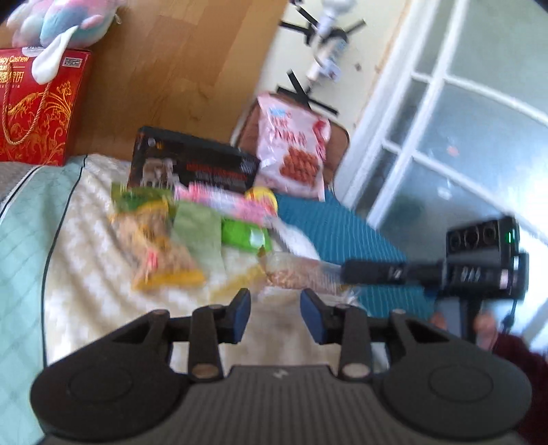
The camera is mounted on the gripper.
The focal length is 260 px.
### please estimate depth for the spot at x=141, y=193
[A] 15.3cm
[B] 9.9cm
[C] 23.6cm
[C] 23.6cm

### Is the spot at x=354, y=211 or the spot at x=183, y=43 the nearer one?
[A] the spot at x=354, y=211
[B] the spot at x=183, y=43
[B] the spot at x=183, y=43

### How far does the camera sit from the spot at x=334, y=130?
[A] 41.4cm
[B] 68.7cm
[B] 68.7cm

